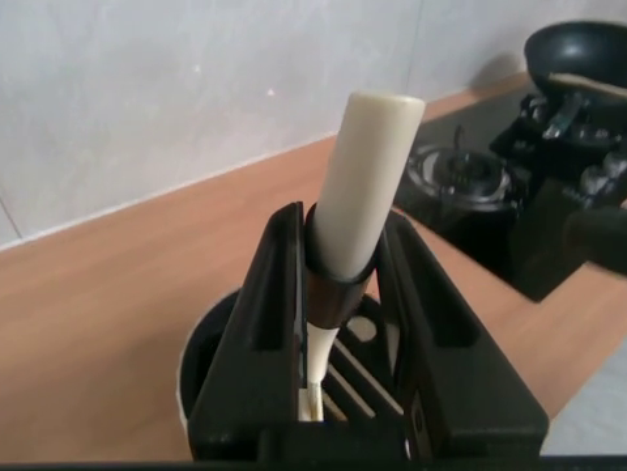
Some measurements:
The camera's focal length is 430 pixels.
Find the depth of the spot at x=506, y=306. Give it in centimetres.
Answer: Approximately 49.9cm.
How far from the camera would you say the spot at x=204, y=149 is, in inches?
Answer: Roughly 26.7in from the viewpoint.
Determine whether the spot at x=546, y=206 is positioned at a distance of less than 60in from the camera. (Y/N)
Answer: Y
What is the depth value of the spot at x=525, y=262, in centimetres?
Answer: 55.1cm from the camera.
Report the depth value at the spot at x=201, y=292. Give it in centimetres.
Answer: It's about 52.6cm away.
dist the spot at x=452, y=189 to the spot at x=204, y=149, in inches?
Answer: Close to 15.5in.
